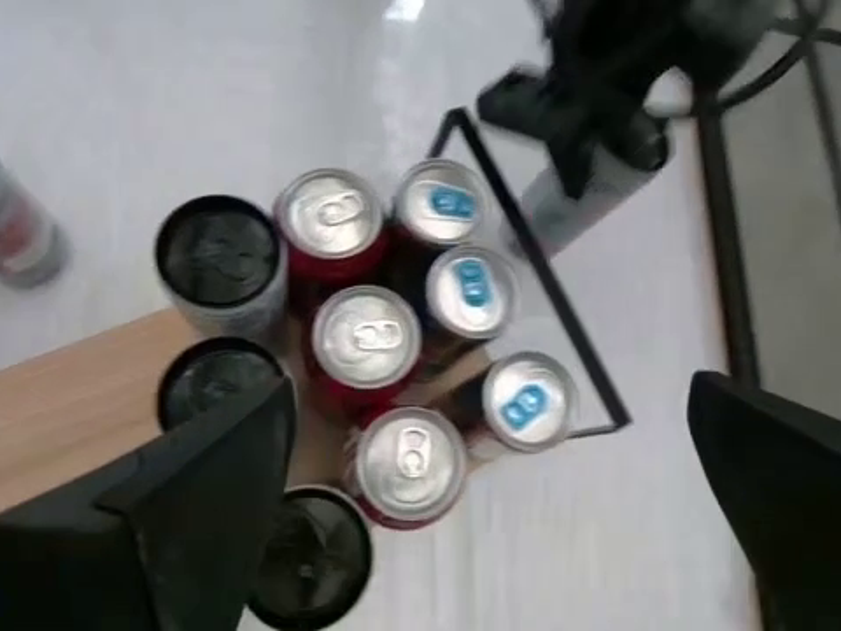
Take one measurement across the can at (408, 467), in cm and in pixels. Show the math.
Physical size ≈ 5.7 cm
Edge pixels: (370, 424), (446, 511)
Size in the image = sqrt((446 - 370)^2 + (511 - 424)^2) = 116 px
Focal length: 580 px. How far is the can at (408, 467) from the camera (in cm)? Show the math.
Distance from the camera = focal length * physical size / size in the image = 580 * 5.7 / 116 = 28.5 cm
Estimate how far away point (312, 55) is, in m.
0.53
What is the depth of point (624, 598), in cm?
45.5
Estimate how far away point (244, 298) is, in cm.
25.2
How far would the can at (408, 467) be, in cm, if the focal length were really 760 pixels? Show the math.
Distance from the camera = focal length * physical size / size in the image = 760 * 5.7 / 116 = 37.3 cm
